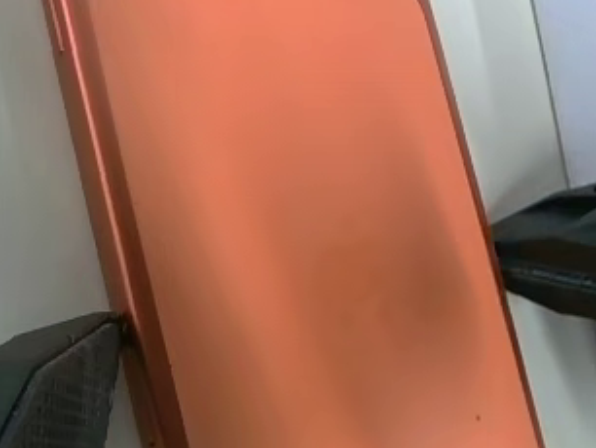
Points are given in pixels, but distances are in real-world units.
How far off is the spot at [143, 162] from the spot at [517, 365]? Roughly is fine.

Approx. 0.08 meters

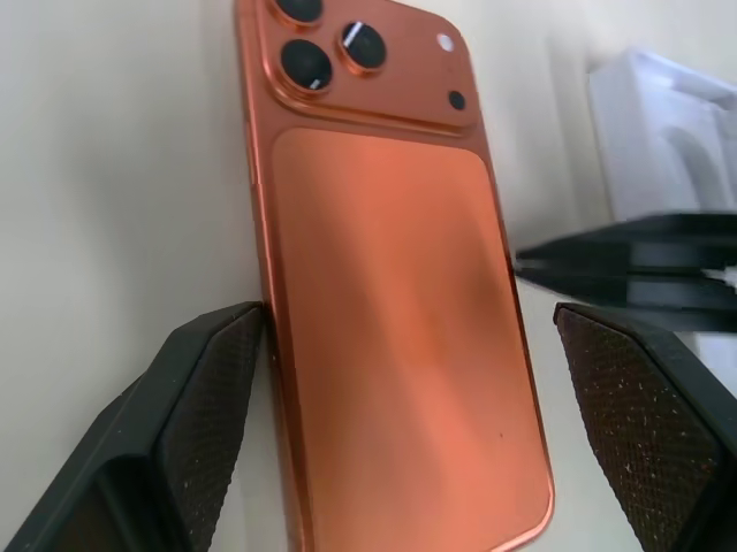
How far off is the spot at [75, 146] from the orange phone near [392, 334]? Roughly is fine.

Approx. 0.08 meters

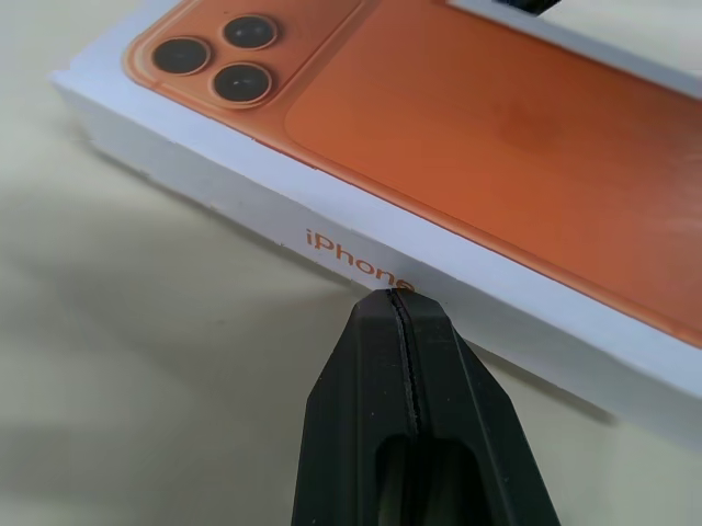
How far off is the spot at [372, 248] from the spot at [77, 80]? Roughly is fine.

Approx. 0.08 meters

